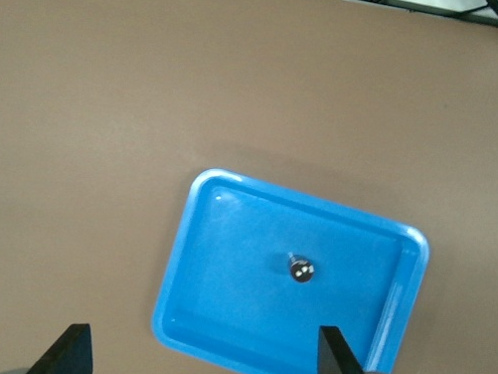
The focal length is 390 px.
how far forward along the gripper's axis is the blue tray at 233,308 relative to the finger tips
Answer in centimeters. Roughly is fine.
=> 39
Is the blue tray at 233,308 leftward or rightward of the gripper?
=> right
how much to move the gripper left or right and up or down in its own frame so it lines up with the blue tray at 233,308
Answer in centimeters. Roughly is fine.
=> 2 right, then 13 down
